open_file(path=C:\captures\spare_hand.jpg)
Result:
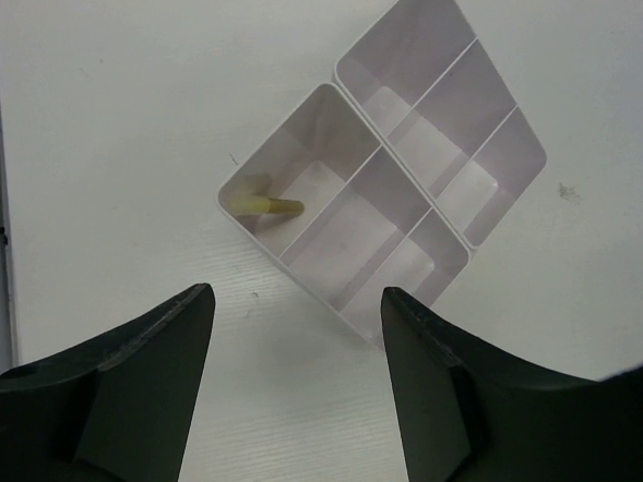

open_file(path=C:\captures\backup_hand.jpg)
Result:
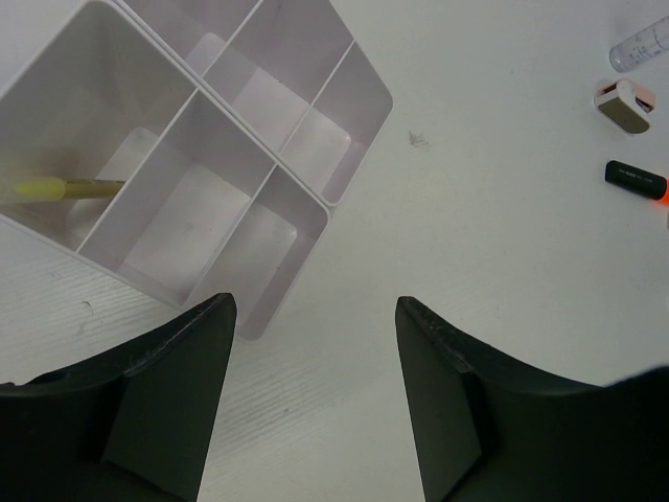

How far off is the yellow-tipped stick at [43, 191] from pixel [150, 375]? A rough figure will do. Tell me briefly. roughly 15 cm
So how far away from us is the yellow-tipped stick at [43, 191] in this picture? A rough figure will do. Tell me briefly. 18 cm from the camera.
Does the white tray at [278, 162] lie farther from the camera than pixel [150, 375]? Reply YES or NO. YES.
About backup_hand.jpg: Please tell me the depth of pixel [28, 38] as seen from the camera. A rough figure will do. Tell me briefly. 27 cm from the camera.
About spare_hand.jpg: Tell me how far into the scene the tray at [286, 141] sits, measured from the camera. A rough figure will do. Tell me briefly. Estimated at 26 cm.
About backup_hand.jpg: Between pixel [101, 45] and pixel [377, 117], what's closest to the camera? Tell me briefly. Pixel [101, 45], it seems.
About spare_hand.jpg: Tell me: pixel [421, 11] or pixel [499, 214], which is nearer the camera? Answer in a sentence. I'd say pixel [421, 11].
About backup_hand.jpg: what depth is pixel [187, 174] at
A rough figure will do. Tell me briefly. Depth: 29 cm.
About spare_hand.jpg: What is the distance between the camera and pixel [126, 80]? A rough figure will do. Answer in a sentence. It's 37 cm away.
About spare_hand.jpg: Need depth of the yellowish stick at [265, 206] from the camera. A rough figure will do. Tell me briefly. About 28 cm from the camera.
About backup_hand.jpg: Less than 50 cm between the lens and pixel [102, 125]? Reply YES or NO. YES.
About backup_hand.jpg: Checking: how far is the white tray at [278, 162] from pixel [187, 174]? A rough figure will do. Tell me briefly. Straight line: 10 cm.
